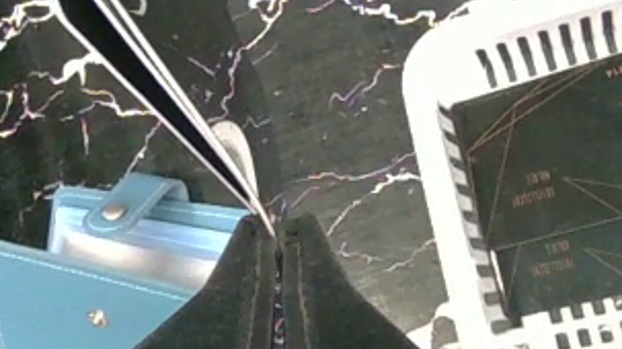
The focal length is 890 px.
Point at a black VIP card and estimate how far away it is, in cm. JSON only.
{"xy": [596, 146], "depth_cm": 30.7}
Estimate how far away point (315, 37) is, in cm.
36.5
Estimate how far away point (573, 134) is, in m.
0.310
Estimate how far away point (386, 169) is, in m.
0.345
